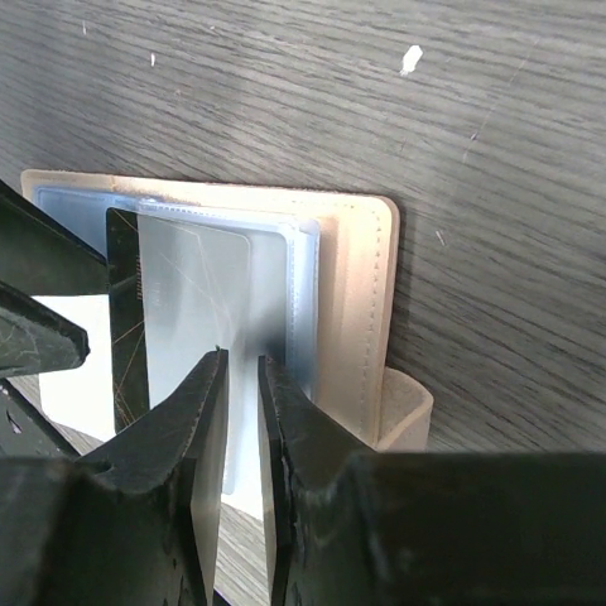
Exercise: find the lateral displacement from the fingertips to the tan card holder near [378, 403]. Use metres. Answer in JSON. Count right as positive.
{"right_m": 0.035}
